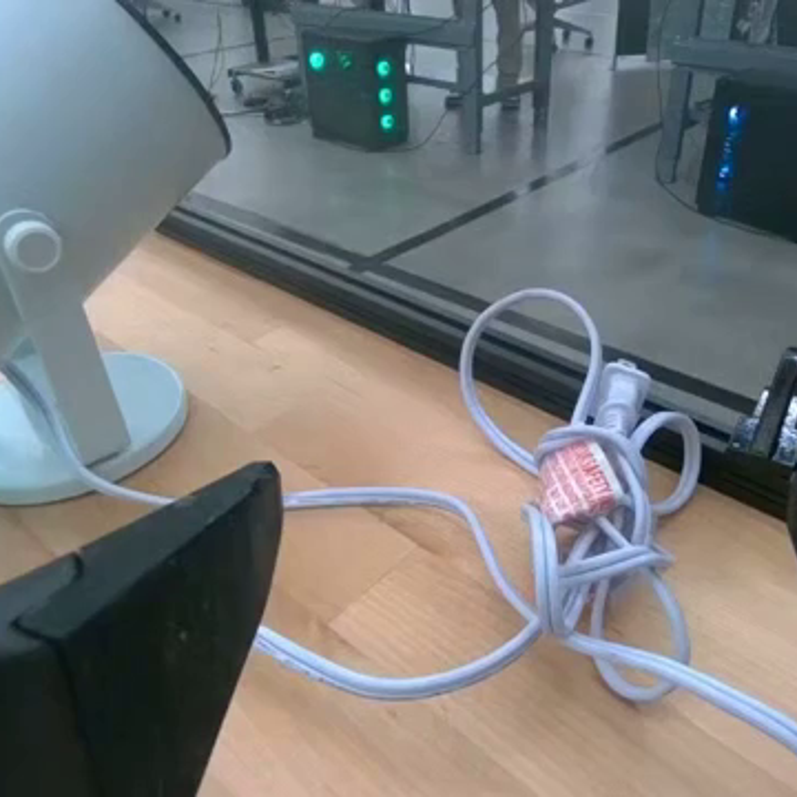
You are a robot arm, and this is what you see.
For a straight-on approach to the white lamp located at column 16, row 133, shift the end effector 16.2 centimetres to the left and 5.6 centimetres up.
The axial distance from the jaws to the white lamp located at column 16, row 133 is 15.9 centimetres.
